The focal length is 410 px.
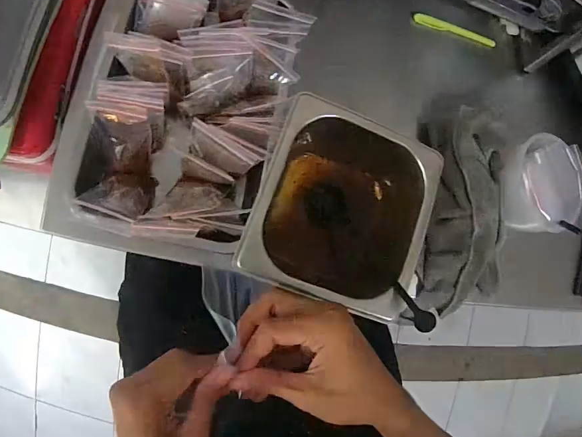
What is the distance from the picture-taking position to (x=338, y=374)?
0.25 metres

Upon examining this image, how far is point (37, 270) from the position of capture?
1.12 metres

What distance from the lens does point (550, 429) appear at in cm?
121.8

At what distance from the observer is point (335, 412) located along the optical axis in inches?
10.02

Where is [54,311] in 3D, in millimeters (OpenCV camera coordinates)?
(-756, 310, 1131)

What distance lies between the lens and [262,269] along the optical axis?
1.129 ft

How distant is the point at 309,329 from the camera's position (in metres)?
0.26

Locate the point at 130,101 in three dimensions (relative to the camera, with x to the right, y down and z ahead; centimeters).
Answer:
(-15.3, -11.1, 35.7)

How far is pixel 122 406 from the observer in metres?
0.23

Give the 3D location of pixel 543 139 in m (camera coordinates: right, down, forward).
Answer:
(0.326, -0.096, 0.445)

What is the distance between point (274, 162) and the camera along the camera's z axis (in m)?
0.35

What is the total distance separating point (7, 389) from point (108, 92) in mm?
1337

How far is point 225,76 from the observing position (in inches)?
15.99
